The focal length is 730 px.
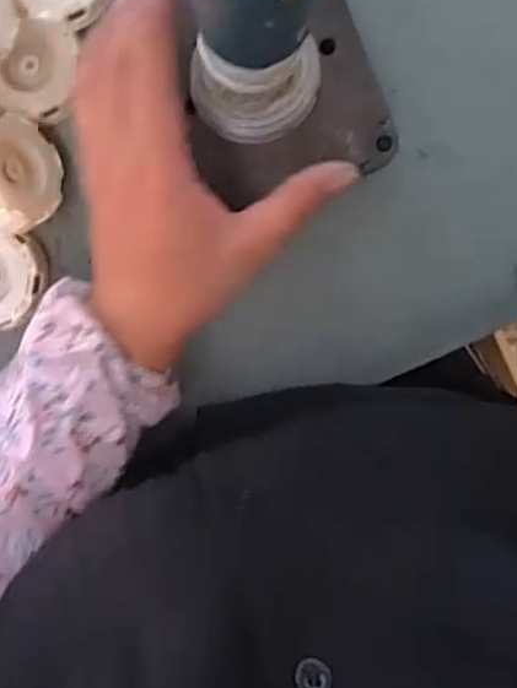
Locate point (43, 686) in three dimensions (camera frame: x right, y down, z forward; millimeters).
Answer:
(-79, 122, 263)

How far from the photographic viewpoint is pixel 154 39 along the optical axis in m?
0.292

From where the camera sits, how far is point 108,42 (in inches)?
11.96

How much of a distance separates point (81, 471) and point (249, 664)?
127 mm

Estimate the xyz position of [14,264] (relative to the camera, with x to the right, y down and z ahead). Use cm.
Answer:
(-13.8, -4.6, 39.0)

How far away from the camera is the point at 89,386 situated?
33.9cm

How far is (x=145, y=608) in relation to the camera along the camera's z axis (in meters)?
0.275

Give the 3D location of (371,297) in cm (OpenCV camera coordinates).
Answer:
(6.0, -2.8, 42.1)

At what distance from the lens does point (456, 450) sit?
1.077 ft

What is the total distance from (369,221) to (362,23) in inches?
4.33

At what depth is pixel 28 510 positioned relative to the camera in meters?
0.345

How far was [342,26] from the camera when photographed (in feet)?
1.200

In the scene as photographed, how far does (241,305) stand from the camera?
0.410 metres

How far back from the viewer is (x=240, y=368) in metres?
0.415
